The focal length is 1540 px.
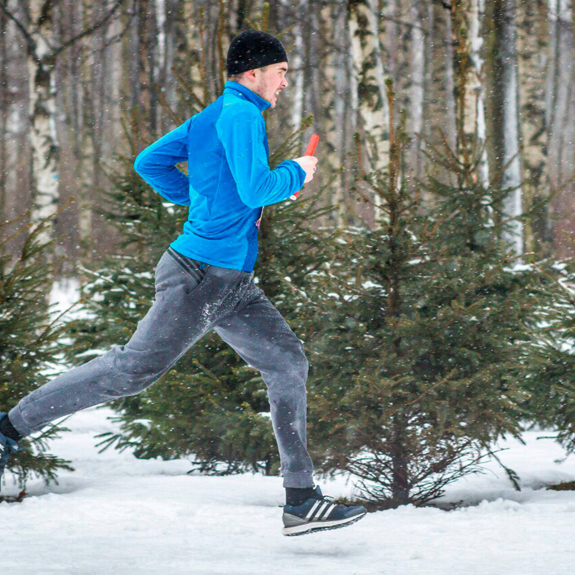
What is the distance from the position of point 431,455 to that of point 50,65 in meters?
15.8

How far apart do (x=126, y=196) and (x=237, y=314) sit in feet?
21.9

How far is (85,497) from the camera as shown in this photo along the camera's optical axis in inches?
360

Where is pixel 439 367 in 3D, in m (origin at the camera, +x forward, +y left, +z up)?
(8.97, -0.88, -0.47)

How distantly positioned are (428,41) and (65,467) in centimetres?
3578

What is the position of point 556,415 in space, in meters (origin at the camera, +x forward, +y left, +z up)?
(9.50, -1.66, -0.79)

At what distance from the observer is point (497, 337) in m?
8.90

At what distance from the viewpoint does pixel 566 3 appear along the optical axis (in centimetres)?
3428

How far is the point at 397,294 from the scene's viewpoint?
9.22 m

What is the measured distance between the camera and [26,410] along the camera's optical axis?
21.1 ft

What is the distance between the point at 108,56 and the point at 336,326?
47.4 meters

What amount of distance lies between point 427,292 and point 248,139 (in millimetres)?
3536

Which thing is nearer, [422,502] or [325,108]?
[422,502]

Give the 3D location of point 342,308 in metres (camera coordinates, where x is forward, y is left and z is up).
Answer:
(9.12, -0.33, -0.13)

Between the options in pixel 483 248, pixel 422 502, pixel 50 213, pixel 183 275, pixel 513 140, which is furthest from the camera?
pixel 50 213

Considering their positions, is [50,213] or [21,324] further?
[50,213]

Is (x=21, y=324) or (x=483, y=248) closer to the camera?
(x=21, y=324)

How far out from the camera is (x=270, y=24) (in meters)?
30.2

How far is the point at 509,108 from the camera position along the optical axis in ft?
64.5

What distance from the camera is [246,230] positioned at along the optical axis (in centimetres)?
641

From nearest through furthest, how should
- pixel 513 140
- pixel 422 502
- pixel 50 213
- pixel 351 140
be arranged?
1. pixel 422 502
2. pixel 513 140
3. pixel 50 213
4. pixel 351 140

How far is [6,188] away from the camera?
64.8 meters

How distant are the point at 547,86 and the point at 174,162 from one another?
49.0m
